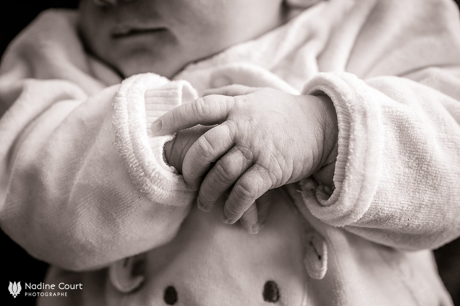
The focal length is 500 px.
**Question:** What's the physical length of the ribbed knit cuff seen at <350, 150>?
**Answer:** Best guess, 5.4 centimetres.

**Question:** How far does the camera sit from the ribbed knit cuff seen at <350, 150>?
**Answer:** 17.9 centimetres.

